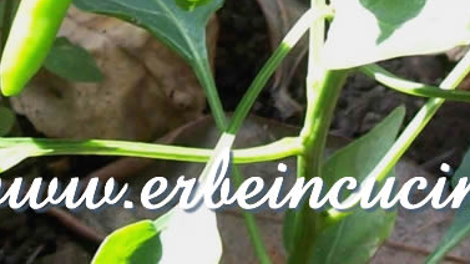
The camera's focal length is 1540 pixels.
Q: Depth estimate for the green stem at column 163, row 150, please.
A: Approx. 306 millimeters
Q: Where along the depth axis is the spot at pixel column 34, row 8, counting from the camera?
A: Approx. 275 millimeters
Q: distance from camera to the spot at pixel column 29, row 45?
A: Approx. 276 millimeters
